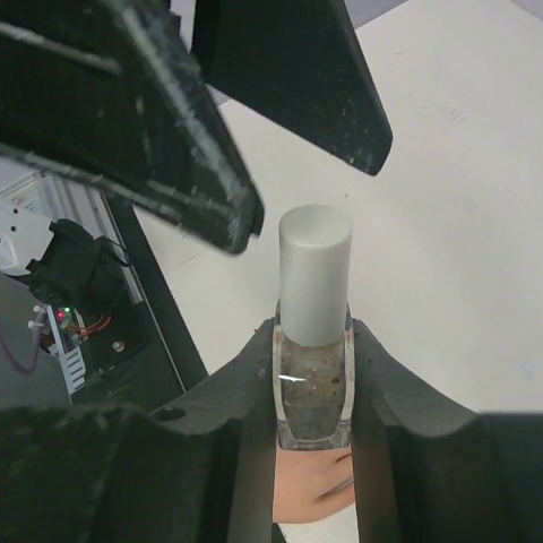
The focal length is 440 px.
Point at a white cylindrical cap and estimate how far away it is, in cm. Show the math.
Location: (316, 232)
Opposite edges: (281, 276), (347, 276)
Apparent size = 347 - 281 = 66 px
Actual size ~ 1.5 cm
Distance = focal length * actual size / apparent size = 440 * 1.5 / 66 = 10.0 cm
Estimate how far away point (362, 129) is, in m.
0.126
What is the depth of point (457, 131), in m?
0.624
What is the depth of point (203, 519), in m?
0.059
